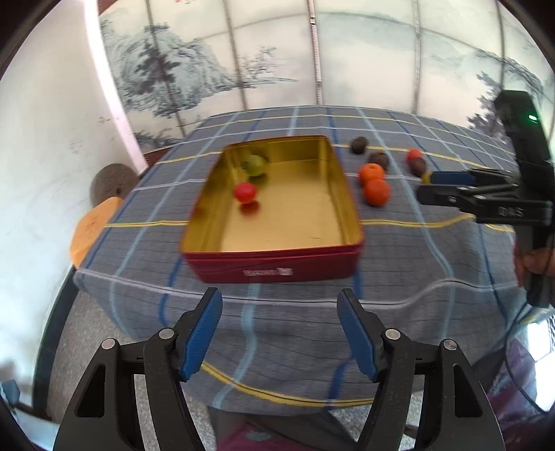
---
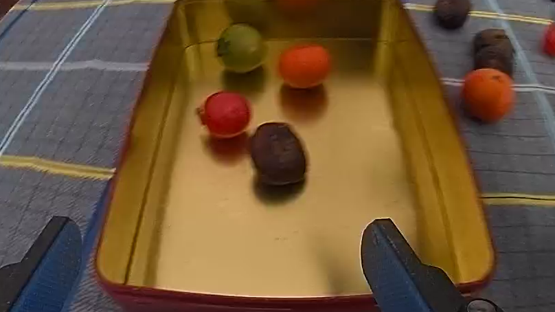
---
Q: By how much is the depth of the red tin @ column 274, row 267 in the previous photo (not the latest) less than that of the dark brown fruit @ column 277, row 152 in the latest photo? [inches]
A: 1.7 inches
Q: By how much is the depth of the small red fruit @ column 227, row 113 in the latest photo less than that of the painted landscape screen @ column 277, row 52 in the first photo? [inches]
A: 19.9 inches
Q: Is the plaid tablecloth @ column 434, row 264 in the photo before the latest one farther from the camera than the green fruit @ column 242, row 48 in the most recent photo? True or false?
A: false
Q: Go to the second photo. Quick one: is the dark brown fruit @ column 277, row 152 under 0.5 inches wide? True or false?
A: false
